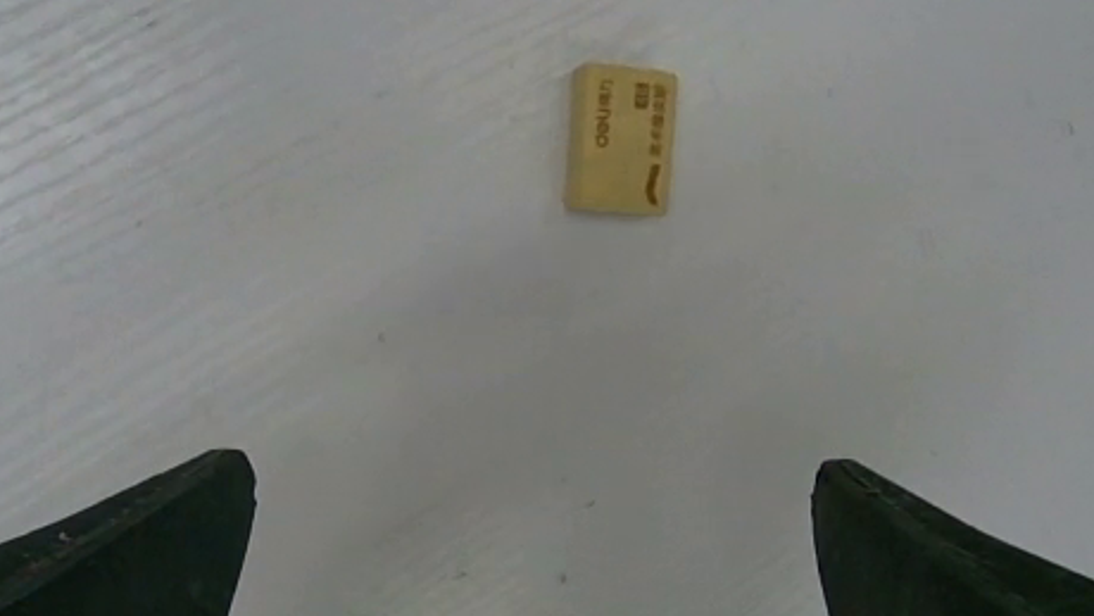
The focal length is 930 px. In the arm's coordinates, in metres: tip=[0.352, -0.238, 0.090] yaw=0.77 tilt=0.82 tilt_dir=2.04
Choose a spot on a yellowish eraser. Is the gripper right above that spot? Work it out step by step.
Yellowish eraser: pixel (621, 105)
Going straight down, the gripper lands at: (446, 410)
Gap right in the image ≈ 0.036 m
Gap up in the image ≈ 0.069 m
Image right, in the arm's axes = (cos(yaw), sin(yaw)) = (cos(0.77), sin(0.77)) = (0.718, 0.696)
Image up, in the arm's axes = (-sin(yaw), cos(yaw)) = (-0.696, 0.718)
Move = gap right × image right + gap up × image up = 0.036 × (0.718, 0.696) + 0.069 × (-0.696, 0.718) = (-0.022, 0.075) m
New position = tip + move = (0.352, -0.238) + (-0.022, 0.075) = (0.330, -0.163) m
Distance to move = √((-0.022)² + 0.075²) = 0.078 m
Lined up (within 0.02 m)? 0.078 ≥ 0.02, so no
